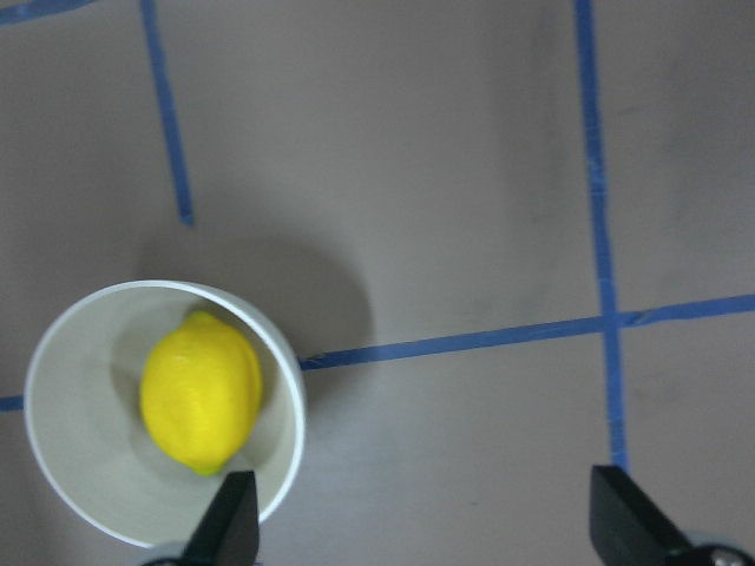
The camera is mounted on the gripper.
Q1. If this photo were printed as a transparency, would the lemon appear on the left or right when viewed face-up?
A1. left

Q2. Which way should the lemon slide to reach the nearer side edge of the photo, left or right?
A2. left

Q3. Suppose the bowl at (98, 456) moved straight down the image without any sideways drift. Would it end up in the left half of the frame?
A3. yes

